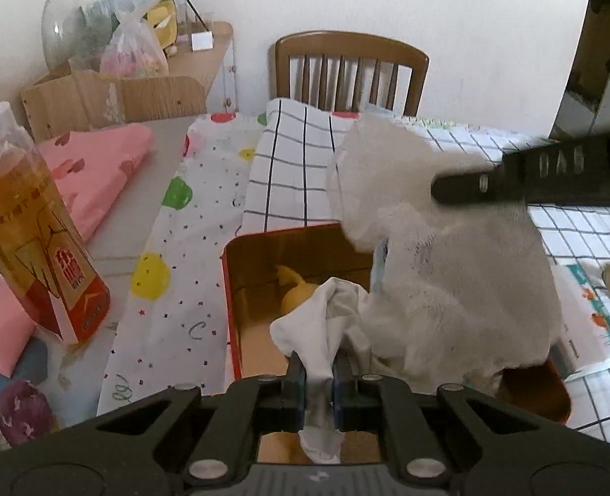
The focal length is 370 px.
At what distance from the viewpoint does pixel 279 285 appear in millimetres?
282

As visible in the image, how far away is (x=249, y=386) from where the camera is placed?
9.1 cm

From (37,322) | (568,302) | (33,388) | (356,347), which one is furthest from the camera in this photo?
(568,302)

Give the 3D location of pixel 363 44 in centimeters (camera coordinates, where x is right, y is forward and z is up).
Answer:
(16.3, 95.8, 59.5)

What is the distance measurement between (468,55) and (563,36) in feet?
1.463

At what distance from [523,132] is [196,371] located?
1529mm

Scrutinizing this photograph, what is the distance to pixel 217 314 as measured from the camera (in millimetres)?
280

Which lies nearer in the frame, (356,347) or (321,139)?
(356,347)

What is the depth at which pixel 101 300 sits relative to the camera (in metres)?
0.263

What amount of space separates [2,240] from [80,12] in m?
0.526

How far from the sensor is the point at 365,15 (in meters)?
0.978

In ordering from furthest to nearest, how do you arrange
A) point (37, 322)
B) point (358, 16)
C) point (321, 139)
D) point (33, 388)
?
point (358, 16) → point (321, 139) → point (37, 322) → point (33, 388)

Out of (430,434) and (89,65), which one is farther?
(89,65)

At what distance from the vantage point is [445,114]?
1231 millimetres

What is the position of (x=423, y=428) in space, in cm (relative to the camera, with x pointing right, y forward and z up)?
(2.5, 7.0, -3.8)

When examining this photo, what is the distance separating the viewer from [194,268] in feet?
1.029

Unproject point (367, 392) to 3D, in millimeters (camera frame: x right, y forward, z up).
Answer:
(17, 95, -40)

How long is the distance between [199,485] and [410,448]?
40mm

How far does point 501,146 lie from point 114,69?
2.123 feet

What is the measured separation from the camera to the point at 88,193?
14.13 inches

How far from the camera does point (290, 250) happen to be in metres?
0.270

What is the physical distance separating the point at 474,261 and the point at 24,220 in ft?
0.810

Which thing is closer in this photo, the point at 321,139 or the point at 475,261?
the point at 475,261
